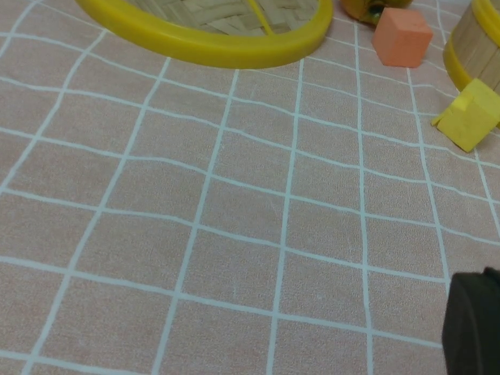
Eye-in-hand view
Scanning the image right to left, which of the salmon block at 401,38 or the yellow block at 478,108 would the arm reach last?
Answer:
the salmon block
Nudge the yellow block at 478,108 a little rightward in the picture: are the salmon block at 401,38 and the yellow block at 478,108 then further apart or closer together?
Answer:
further apart
